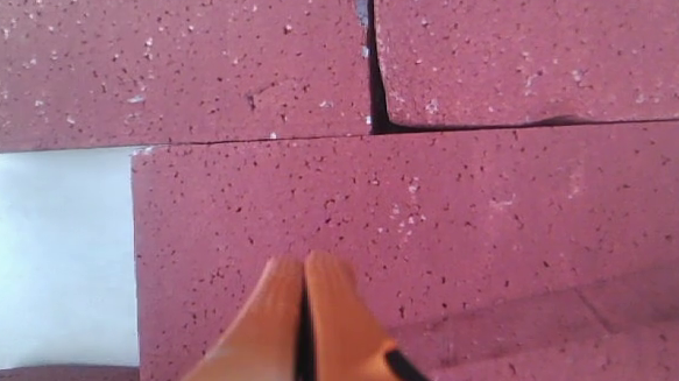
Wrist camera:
Which way is the brick at 529,8, left or right of the gripper jaws?
Answer: Right.
With 50 millimeters more along my pointing direction, would I still be short of the brick at 529,8? (yes/no)
Answer: Yes.
Which vertical adjustment, up or down in the camera picture, aims the jaws straight at the brick at 529,8?
Answer: Up.
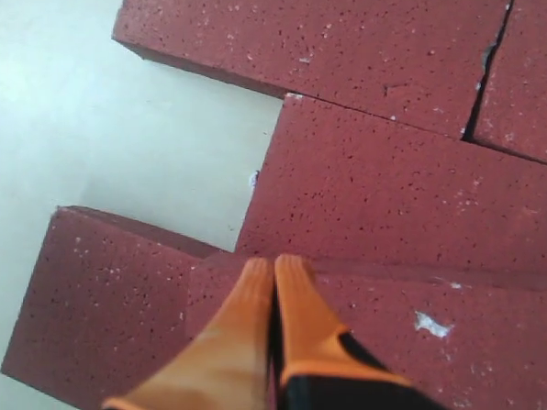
Which way is the brick at 356,185, left or right of the gripper jaws?
Answer: Right.
With 97 millimeters more along my pointing direction, would I still be short of the brick at 356,185? (yes/no)
Answer: Yes.
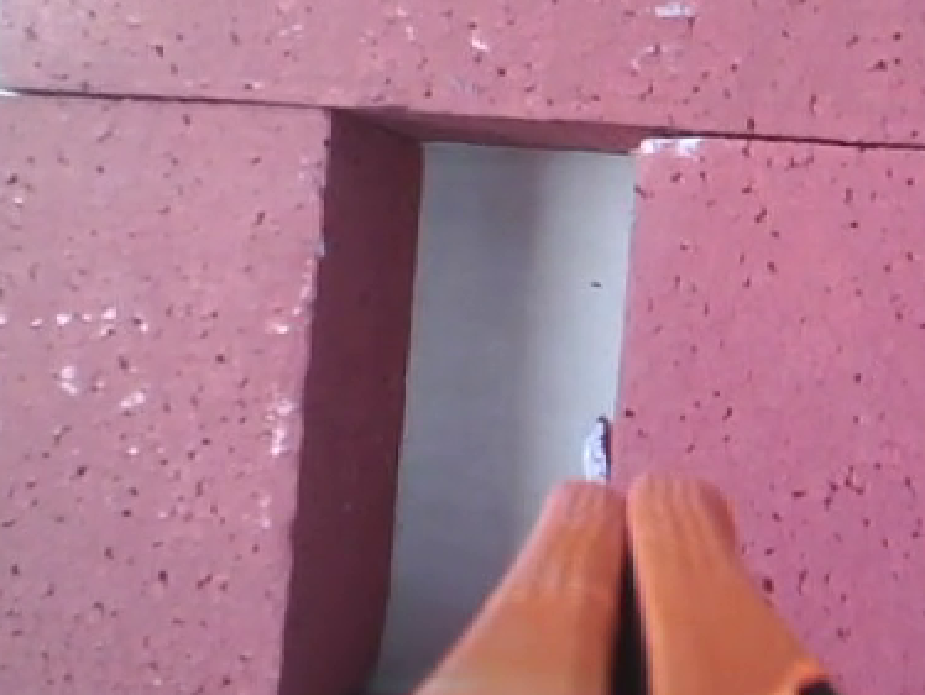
Which way is the brick at 132,310, left or right of the gripper jaws?
Answer: Left.
